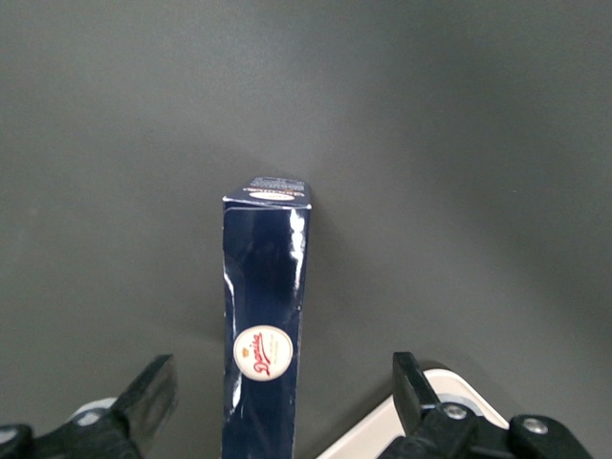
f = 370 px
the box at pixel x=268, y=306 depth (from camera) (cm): 16.8
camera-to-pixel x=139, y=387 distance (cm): 12.1
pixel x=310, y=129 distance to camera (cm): 29.2
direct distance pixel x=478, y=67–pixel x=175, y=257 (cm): 28.7
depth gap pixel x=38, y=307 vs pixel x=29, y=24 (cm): 5.0
